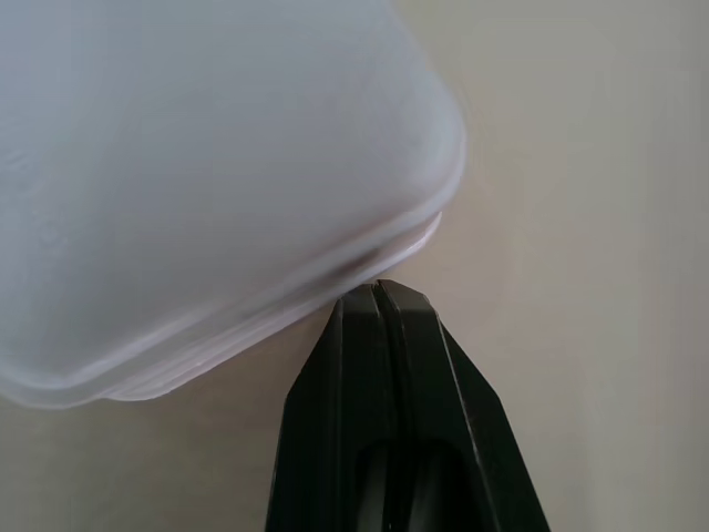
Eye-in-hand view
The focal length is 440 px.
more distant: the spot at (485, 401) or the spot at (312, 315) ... spot at (312, 315)
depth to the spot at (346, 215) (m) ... 0.07
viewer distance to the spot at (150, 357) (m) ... 0.07
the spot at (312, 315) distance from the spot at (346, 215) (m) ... 0.02
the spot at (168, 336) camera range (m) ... 0.07
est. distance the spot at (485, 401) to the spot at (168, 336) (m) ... 0.05
